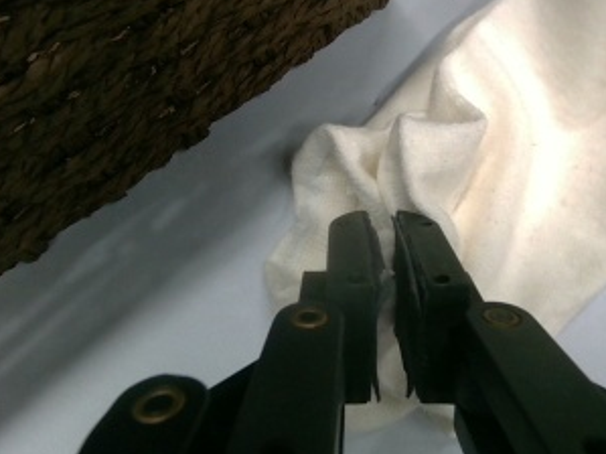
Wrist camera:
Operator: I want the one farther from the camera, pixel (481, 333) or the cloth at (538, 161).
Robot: The cloth at (538, 161)
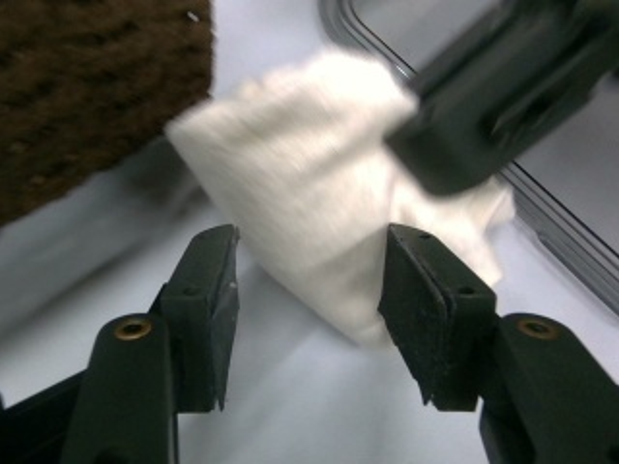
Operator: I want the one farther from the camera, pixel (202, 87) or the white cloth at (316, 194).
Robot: Pixel (202, 87)
